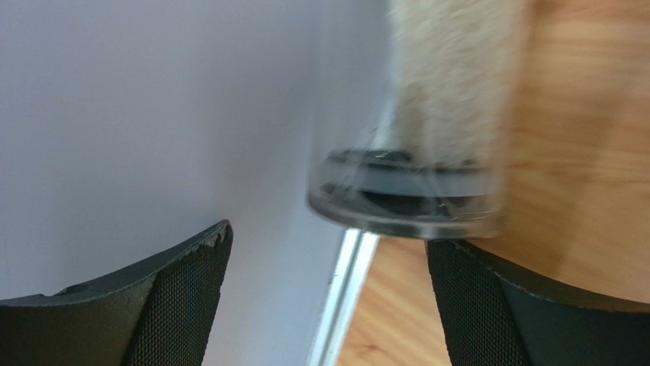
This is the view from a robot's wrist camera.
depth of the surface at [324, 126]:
0.154 meters.
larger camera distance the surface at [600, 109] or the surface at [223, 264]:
The surface at [223, 264].
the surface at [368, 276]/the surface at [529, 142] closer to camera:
The surface at [529, 142].
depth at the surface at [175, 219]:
0.128 meters.
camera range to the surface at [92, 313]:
0.061 meters.
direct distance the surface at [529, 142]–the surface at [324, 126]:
0.084 meters.
